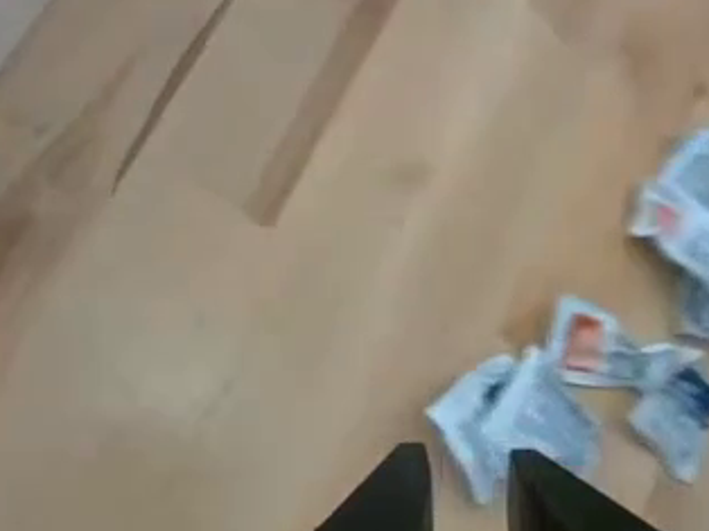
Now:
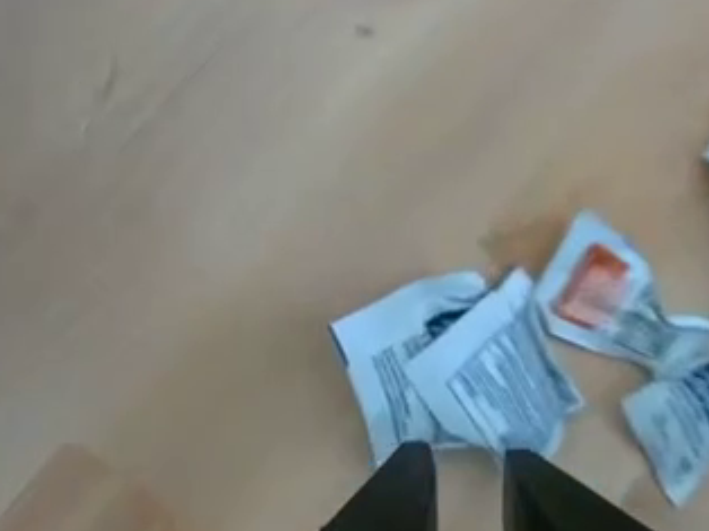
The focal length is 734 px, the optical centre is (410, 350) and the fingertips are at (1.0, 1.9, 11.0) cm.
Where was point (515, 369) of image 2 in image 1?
[550, 411]
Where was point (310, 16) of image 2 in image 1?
[362, 221]
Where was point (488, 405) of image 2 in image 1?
[540, 440]
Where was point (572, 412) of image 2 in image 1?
[595, 432]
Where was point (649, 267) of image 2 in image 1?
[616, 319]
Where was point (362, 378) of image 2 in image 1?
[455, 441]
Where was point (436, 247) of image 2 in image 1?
[473, 343]
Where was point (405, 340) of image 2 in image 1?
[473, 409]
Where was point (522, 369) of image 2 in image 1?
[554, 410]
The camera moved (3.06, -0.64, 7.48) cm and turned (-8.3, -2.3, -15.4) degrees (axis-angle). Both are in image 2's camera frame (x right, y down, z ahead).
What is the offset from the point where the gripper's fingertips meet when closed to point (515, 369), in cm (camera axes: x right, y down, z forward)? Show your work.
Match in image 1: (550, 411)
Lens distortion: small
Corrected for the turn = (550, 411) rotated by (8.3, 2.3, 15.4) degrees = (573, 345)
Shift in x = 573 − 515 = 58 px
Pixels from centre = 573 − 410 = 163 px
Depth = (focal length × move right − pixels from centre × move ahead) / shift = (734 × 3.06 − 163 × 7.48) / 58 = (2246.04 − 1219.24) / 58 = 1026.8 / 58 = 17.7 cm
Right of the camera = (x − centre x) × depth / focal length = (515 − 410) × 17.7 / 734 = 2.5 cm
Down from the camera = (y − centre y) × depth / focal length = (369 − 350) × 17.7 / 734 = 0.5 cm
Offset = (right, down, depth) − fingertips = (2.5, 0.5, 17.7) − (1.0, 1.9, 11.0) = (1.5, -1.4, 6.7) cm
Is that point where the fingertips would close? no
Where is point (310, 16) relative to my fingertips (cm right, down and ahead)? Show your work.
Match in image 1: (362, 221)
Lens distortion: small
Corrected for the turn = (362, 221) rotated by (8.3, 2.3, 15.4) degrees = (442, 105)
Shift in x = 442 − 310 = 132 px
Pixels from centre = 442 − 410 = 32 px
Depth = (focal length × move right − pixels from centre × move ahead) / shift = (734 × 3.06 − 32 × 7.48) / 132 = (2246.04 − 239.36) / 132 = 2006.68 / 132 = 15.2 cm
Right of the camera = (x − centre x) × depth / focal length = (310 − 410) × 15.2 / 734 = -2.1 cm
Down from the camera = (y − centre y) × depth / focal length = (16 − 350) × 15.2 / 734 = -6.9 cm
Offset = (right, down, depth) − fingertips = (-2.1, -6.9, 15.2) − (1.0, 1.9, 11.0) = (-3.1, -8.8, 4.2) cm
Is that point where the fingertips would close? no
